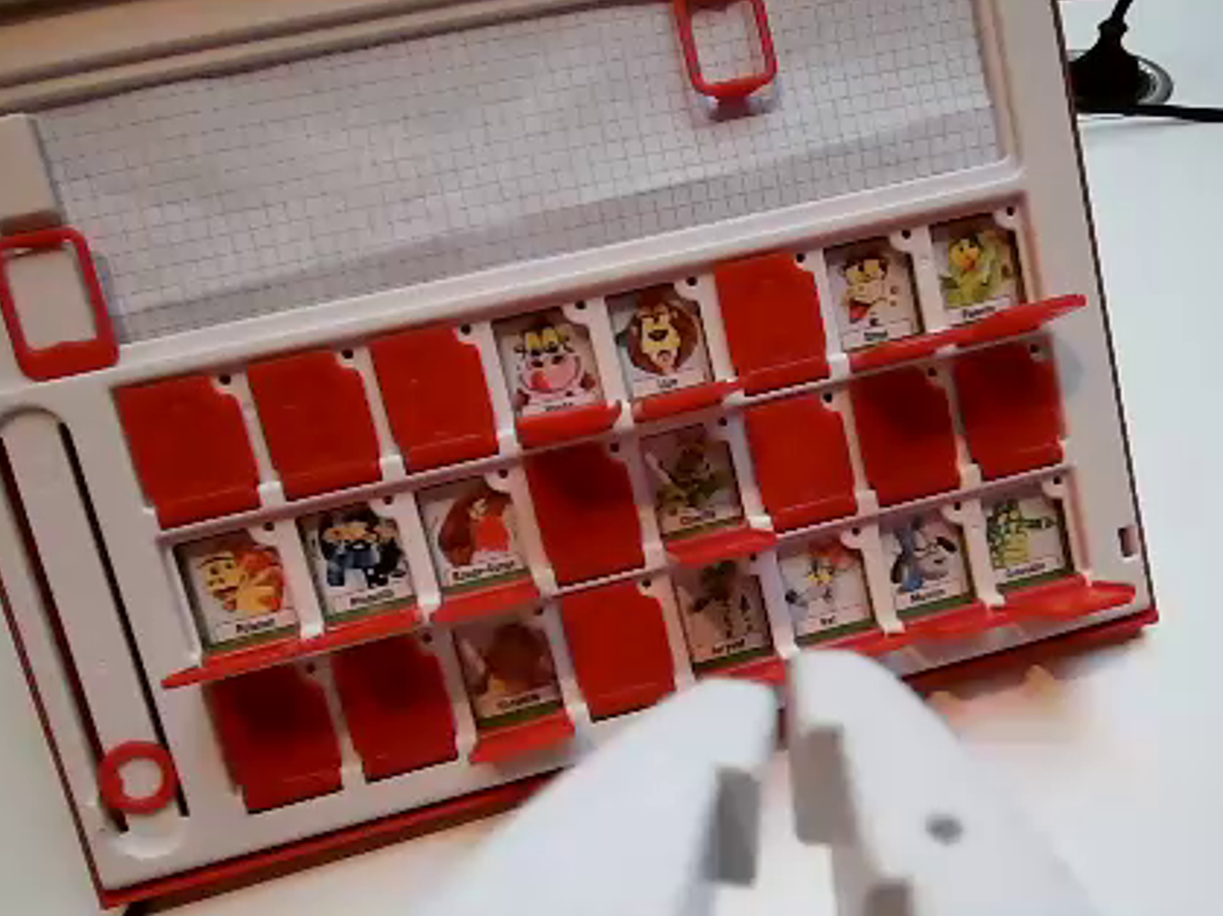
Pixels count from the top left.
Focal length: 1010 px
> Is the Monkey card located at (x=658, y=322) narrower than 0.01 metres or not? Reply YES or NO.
NO
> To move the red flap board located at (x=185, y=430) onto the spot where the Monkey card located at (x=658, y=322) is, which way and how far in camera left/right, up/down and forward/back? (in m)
right by 0.120, up by 0.033, forward by 0.020
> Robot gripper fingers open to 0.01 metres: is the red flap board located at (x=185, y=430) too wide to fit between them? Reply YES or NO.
YES
